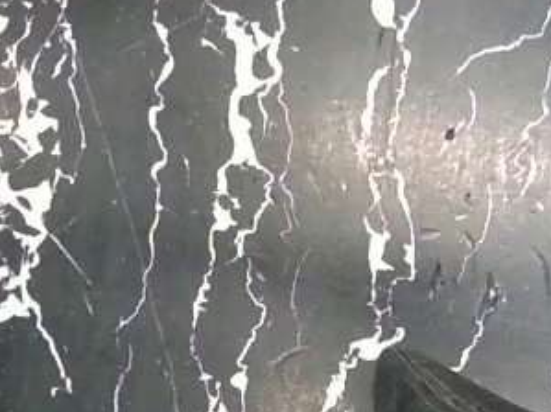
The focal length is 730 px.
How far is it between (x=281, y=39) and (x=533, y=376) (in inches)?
6.54

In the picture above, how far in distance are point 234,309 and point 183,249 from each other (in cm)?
3.4

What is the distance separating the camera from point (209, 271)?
0.31 metres

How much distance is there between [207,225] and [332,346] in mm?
73

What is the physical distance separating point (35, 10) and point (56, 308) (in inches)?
5.27

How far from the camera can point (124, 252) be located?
0.31 metres

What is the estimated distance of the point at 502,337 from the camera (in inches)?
11.26

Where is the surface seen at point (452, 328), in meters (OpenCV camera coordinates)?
(0.069, 0.049, 0.289)

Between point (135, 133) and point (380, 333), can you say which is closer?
point (380, 333)

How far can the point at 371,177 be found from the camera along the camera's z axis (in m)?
0.30

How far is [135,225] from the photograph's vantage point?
31.3cm

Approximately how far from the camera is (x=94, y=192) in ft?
1.04

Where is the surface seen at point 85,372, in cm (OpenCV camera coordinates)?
(-8.5, 7.5, 31.5)

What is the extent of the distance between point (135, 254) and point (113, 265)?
0.01 metres

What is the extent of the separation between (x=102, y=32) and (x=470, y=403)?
0.846ft

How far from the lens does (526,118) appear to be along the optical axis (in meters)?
0.29

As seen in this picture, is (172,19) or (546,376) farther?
(172,19)

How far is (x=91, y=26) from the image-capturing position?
31.9 centimetres

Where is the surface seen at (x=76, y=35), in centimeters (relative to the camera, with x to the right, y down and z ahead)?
(-8.8, -7.5, 32.0)

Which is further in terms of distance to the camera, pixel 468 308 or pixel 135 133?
pixel 135 133

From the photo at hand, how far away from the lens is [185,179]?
1.016 ft
